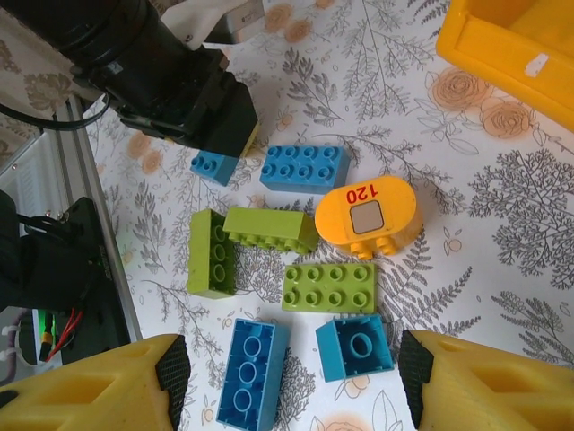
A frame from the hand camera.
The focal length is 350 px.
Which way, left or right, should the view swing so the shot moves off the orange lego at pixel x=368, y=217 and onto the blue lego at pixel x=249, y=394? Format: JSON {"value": "left"}
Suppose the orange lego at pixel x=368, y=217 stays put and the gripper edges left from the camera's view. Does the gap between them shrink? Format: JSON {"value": "no"}
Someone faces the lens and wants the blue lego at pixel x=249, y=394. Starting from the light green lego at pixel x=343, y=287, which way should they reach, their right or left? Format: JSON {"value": "right"}
